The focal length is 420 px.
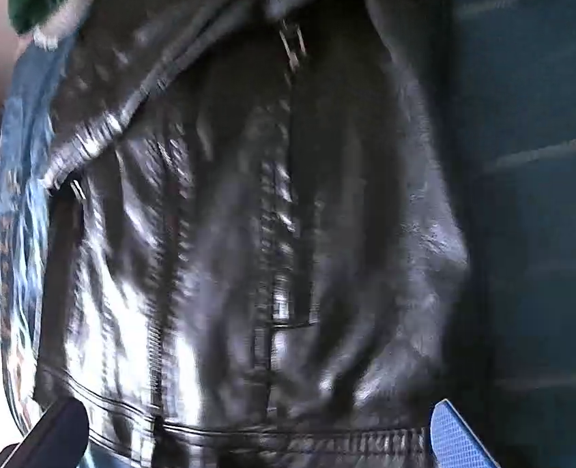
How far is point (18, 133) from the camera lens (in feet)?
2.316

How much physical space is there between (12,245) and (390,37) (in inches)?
29.47

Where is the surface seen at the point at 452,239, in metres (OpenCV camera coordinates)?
(0.057, 0.001, 0.137)

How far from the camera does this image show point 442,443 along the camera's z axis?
3.73 inches

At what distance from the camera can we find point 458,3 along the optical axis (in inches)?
5.84

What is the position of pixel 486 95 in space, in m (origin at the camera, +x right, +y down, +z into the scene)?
(0.075, -0.054, 0.140)

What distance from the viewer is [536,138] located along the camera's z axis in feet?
0.412

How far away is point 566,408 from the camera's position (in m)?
0.107

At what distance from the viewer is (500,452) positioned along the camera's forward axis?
0.073m

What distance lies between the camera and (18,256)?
606mm

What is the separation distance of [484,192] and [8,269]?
0.796 meters

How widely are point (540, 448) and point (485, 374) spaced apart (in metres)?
0.035

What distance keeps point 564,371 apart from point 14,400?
76.8 cm

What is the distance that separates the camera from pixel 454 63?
149mm

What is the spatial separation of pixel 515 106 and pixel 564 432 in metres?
0.114

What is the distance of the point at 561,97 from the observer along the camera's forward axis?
12.0cm

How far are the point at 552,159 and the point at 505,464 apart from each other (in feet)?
0.331

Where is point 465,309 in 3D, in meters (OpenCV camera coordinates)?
(0.060, 0.024, 0.131)
